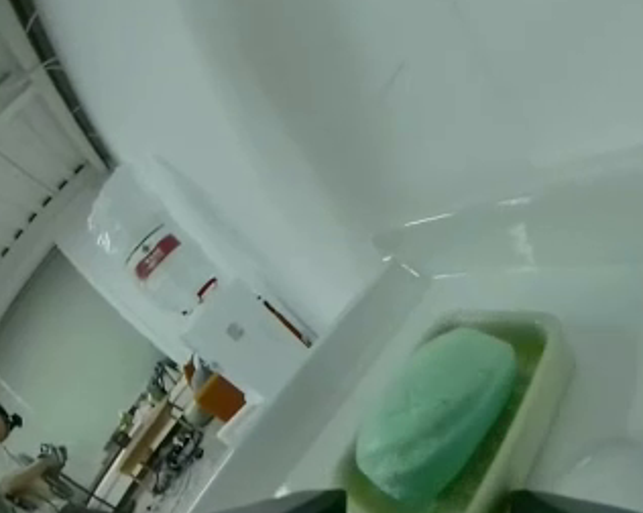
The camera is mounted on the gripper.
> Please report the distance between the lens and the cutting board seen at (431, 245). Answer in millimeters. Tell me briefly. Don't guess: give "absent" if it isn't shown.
absent
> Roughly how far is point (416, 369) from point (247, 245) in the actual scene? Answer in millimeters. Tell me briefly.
The estimated distance from point (247, 245) to point (416, 369) is 974 mm.
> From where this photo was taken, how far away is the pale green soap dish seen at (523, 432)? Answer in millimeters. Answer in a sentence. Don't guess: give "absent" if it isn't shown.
The range from the camera to the pale green soap dish seen at (523, 432) is 84 mm.
